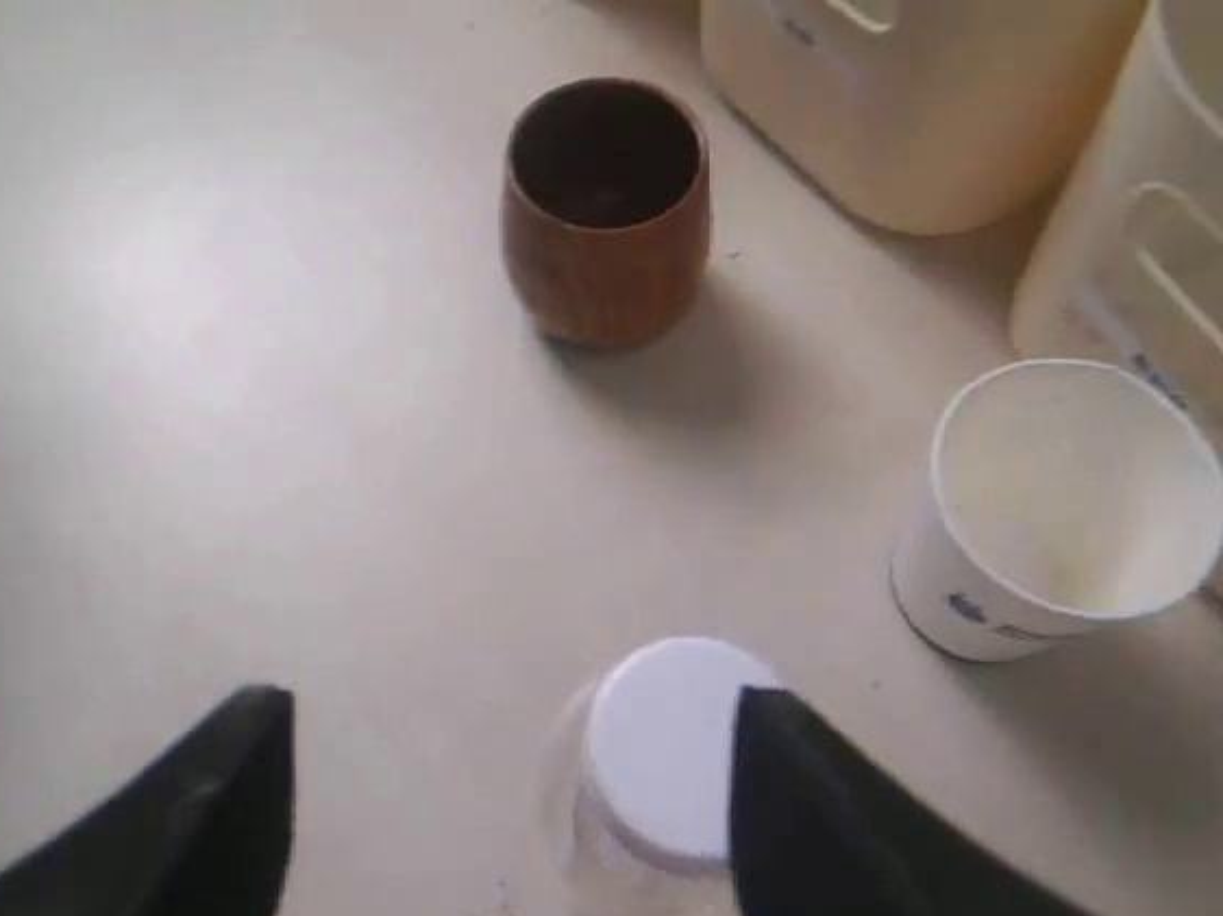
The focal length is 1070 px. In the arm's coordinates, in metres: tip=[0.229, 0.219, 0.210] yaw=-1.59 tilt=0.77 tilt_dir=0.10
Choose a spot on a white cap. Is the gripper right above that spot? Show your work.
White cap: pixel (669, 751)
Spot straight below the gripper: (593, 877)
Gap right in the image ≈ 0.019 m
Gap up in the image ≈ 0.012 m
Image right, in the arm's axes = (cos(yaw), sin(yaw)) = (cos(-1.59), sin(-1.59)) = (-0.019, -1.000)
Image up, in the arm's axes = (-sin(yaw), cos(yaw)) = (1.000, -0.019)
Move = gap right * image right + gap up * image up = 0.019 * (-0.019, -1.000) + 0.012 * (1.000, -0.019) = (0.012, -0.019) m
New position = tip + move = (0.229, 0.219) + (0.012, -0.019) = (0.241, 0.200) m
Distance to move = sqrt(0.012^2 + (-0.019)^2) = 0.022 m
Lined up (within 0.02 m)? 0.022 >= 0.02, so no
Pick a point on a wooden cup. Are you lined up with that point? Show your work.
Wooden cup: pixel (608, 209)
Spot straight below the gripper: (593, 877)
Gap right in the image ≈ 0.011 m
Gap up in the image ≈ 0.232 m
Image right, in the arm's axes = (cos(yaw), sin(yaw)) = (cos(-1.59), sin(-1.59)) = (-0.019, -1.000)
Image up, in the arm's axes = (-sin(yaw), cos(yaw)) = (1.000, -0.019)
Move = gap right * image right + gap up * image up = 0.011 * (-0.019, -1.000) + 0.232 * (1.000, -0.019) = (0.232, -0.015) m
New position = tip + move = (0.229, 0.219) + (0.232, -0.015) = (0.461, 0.204) m
Distance to move = sqrt(0.232^2 + (-0.015)^2) = 0.232 m
Lined up (within 0.02 m)? 0.232 >= 0.02, so no
